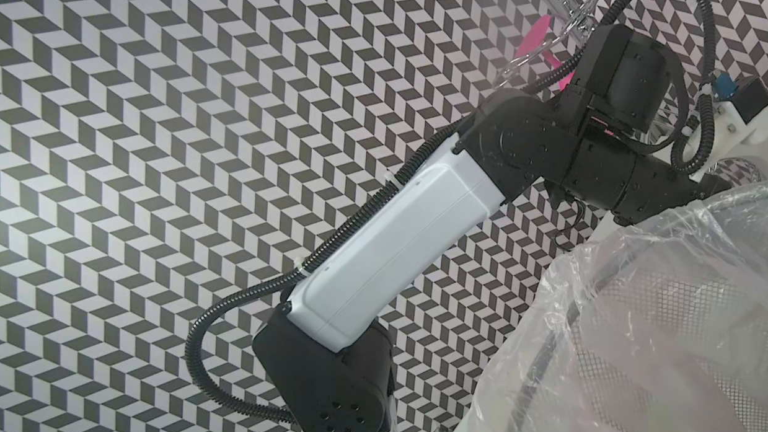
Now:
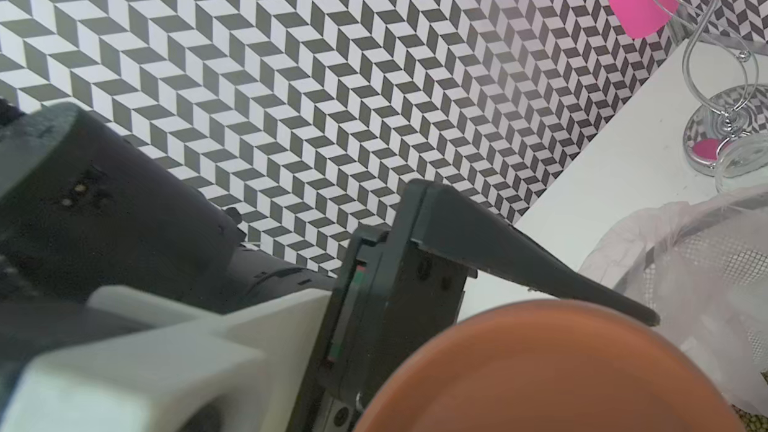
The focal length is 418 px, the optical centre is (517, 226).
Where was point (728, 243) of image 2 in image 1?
[650, 278]
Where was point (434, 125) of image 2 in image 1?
hidden
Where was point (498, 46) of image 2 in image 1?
hidden
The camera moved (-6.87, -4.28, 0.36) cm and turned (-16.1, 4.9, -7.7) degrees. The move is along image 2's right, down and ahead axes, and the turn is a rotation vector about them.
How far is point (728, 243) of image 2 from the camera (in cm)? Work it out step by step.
Same point in image 1: (650, 278)
Lens distortion: small
With the camera's turn undone = (650, 278) rotated by (16.1, -4.9, 7.7) degrees = (611, 175)
Disparity in x = 611 - 728 = -117 px
Pixels from centre = 611 - 517 = 94 px
Depth = (focal length * move right - pixels from centre * move ahead) / disparity = (418 * (-6.87) - 94 * 0.36) / (-117) = (-2871.66 - 33.84) / (-117) = -2905.5 / (-117) = 24.8 cm
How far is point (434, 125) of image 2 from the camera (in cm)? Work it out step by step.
Same point in image 1: hidden, so can't triangulate
Estimated depth ≈ 70.1 cm
